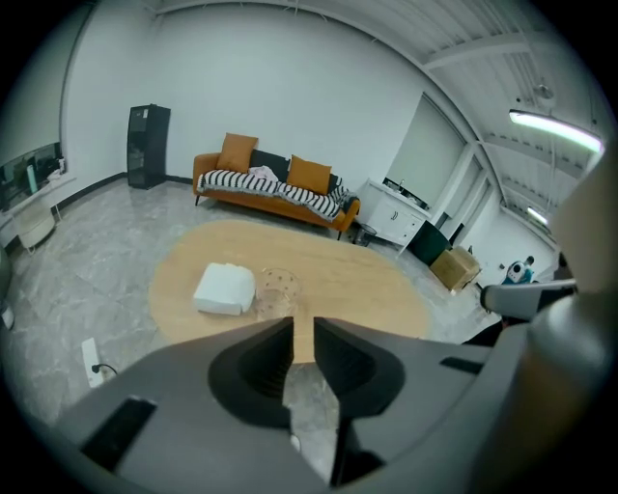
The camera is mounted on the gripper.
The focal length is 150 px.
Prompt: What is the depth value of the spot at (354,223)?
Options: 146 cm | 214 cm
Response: 214 cm

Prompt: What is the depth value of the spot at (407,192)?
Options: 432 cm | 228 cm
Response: 228 cm

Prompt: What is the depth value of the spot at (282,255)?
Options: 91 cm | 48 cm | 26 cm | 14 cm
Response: 48 cm

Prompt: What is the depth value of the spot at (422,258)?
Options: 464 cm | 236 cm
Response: 236 cm

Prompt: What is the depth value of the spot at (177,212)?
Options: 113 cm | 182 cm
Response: 113 cm

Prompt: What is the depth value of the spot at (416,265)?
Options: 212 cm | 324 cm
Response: 212 cm

